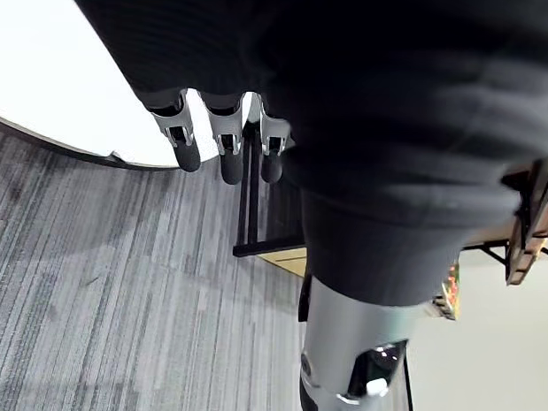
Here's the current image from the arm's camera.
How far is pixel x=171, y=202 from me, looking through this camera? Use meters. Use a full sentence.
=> The depth of pixel x=171, y=202 is 0.852 metres.
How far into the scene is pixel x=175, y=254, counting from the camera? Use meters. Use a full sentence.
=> The camera's distance to pixel x=175, y=254 comes out to 0.823 metres.
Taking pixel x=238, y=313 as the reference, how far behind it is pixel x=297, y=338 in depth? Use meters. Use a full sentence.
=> Pixel x=297, y=338 sits deeper in the scene than pixel x=238, y=313, by 0.239 metres.
